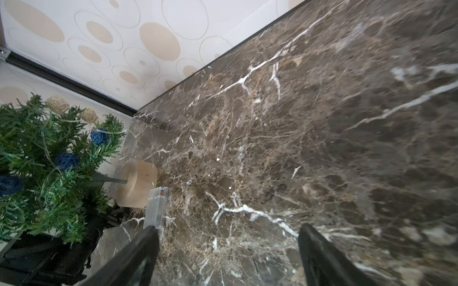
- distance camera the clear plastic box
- 32.2 centimetres
